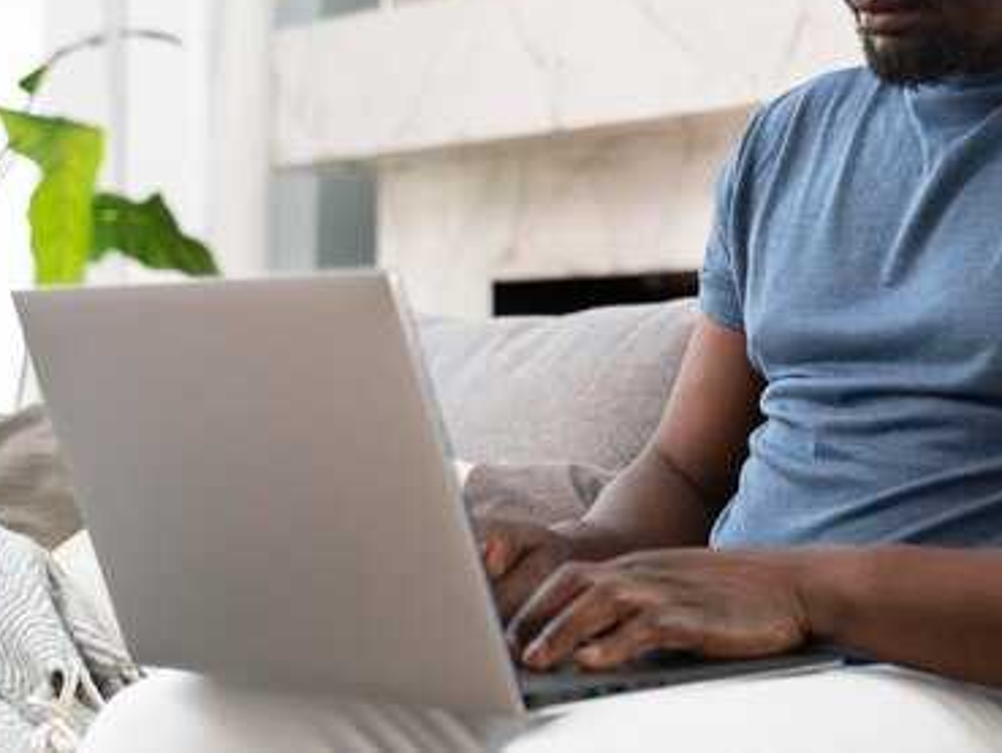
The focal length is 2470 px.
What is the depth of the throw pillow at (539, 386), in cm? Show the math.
Opposite edges: (417, 332), (696, 313)
Real size ≈ 25.0 cm
Apparent size = √((696 - 417)² + (332 - 313)²) = 280 px
Depth = focal length × real size / apparent size = 2470 × 25.0 / 280 = 220.5 cm
